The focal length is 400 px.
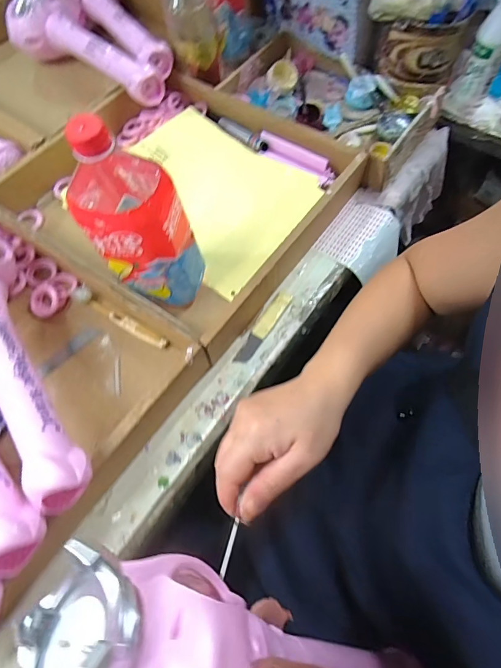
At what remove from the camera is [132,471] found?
0.420 metres

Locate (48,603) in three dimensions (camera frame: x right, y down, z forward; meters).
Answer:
(-0.098, 0.132, 0.202)

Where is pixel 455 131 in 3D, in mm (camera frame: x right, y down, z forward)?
(337, -332, 639)

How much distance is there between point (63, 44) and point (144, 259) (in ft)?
1.656

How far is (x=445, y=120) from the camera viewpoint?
64.0 centimetres

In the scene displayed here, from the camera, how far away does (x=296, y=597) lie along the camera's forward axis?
1.417ft

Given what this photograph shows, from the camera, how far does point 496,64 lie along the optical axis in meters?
0.573

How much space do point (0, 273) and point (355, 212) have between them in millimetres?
440

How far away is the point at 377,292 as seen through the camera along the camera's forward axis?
0.392 meters

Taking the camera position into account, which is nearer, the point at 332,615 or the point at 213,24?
the point at 332,615

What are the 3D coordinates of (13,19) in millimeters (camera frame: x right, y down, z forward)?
(-375, -501, 679)

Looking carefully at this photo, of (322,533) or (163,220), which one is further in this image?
(322,533)

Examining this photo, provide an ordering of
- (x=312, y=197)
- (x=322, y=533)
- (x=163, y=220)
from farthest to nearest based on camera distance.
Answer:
(x=312, y=197)
(x=322, y=533)
(x=163, y=220)

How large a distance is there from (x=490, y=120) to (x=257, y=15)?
410mm

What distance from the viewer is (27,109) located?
0.693 metres

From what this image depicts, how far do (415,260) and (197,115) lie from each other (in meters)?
0.416

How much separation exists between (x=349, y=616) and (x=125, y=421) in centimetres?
31.3

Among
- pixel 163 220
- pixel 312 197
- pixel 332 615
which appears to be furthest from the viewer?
pixel 312 197

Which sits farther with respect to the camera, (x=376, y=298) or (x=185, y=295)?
(x=185, y=295)

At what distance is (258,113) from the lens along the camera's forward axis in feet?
2.002

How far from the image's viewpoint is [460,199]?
33.19 inches

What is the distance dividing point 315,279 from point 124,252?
0.231 meters

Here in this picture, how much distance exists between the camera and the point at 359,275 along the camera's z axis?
529 mm
